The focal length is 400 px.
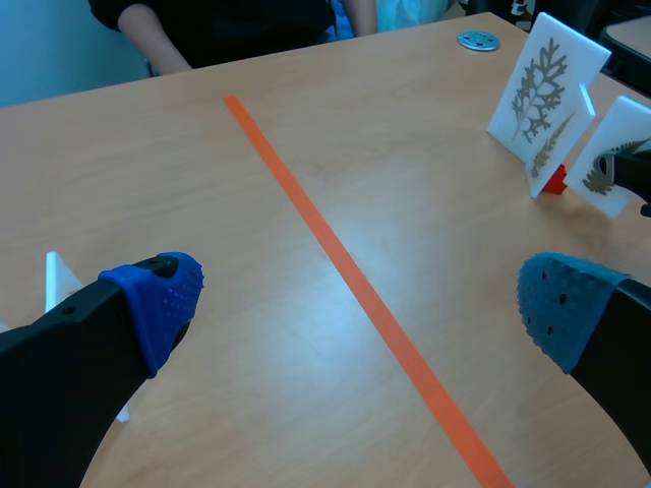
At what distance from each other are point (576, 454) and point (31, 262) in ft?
1.595

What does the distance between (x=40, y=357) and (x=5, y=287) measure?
0.379 metres

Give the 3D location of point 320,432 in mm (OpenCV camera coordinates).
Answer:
(-6, 132, 291)

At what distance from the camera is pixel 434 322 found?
0.350m

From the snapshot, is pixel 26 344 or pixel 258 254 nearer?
pixel 26 344

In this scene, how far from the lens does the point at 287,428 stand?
0.292 m

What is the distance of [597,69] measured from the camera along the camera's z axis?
0.385m

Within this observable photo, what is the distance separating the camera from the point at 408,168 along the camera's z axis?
47.5 centimetres

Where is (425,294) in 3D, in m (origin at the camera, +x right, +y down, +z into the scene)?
(0.089, 0.038, 0.367)

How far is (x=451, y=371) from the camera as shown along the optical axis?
32.4 centimetres

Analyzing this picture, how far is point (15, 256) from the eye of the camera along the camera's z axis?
0.374 metres

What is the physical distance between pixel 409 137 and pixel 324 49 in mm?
251

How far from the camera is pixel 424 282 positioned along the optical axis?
1.232 ft

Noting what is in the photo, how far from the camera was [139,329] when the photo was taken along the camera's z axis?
8.6cm

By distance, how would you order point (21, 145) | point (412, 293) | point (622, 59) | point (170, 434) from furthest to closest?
point (622, 59) > point (21, 145) > point (412, 293) > point (170, 434)

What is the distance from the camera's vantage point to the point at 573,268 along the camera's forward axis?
8.8 centimetres

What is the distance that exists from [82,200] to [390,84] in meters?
0.434

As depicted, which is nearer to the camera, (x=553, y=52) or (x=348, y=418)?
(x=348, y=418)

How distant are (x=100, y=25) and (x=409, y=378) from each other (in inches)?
40.02

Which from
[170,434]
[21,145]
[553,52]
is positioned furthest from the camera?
[21,145]

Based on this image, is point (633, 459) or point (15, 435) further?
point (633, 459)

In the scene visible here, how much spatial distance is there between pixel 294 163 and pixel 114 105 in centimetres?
26.7

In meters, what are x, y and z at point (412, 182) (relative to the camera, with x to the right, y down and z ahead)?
(0.096, -0.080, 0.460)
